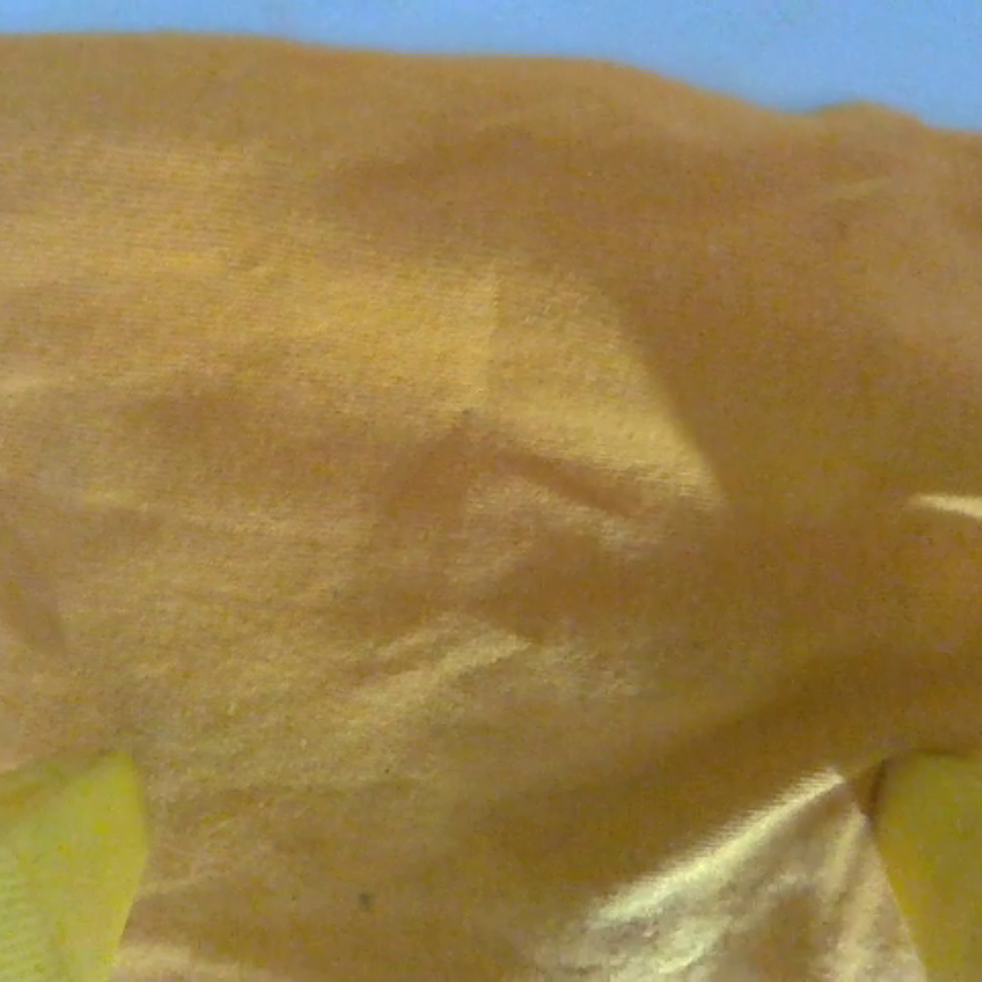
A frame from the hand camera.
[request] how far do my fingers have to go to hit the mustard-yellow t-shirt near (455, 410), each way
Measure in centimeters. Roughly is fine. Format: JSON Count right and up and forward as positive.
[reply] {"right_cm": -1, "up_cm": 4, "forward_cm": 1}
